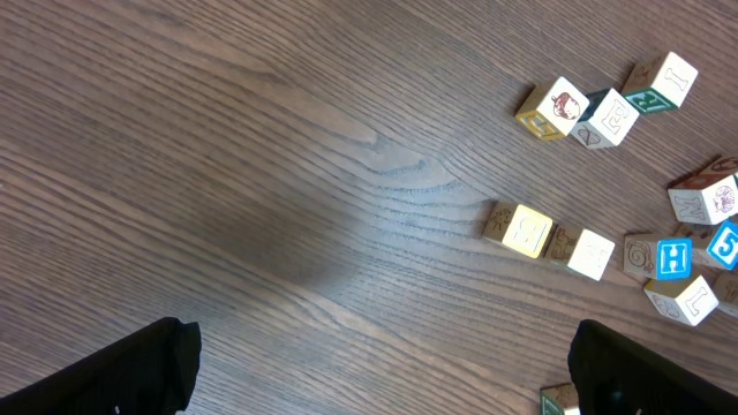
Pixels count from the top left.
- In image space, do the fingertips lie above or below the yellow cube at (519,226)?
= below
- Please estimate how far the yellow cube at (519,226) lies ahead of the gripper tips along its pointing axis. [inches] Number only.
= 6.2
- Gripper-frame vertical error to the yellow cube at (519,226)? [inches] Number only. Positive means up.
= -2.1
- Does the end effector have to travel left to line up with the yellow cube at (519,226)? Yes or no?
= no
